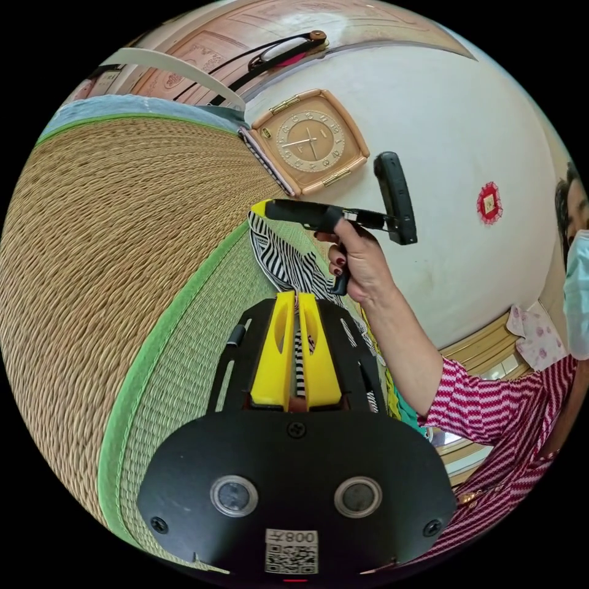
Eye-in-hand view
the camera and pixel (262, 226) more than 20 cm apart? yes
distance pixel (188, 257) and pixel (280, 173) about 71 cm
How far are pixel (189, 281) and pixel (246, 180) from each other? about 40 cm
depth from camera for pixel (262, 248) about 33 cm
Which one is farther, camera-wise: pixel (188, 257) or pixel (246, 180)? pixel (246, 180)
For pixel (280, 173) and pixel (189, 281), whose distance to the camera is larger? pixel (280, 173)
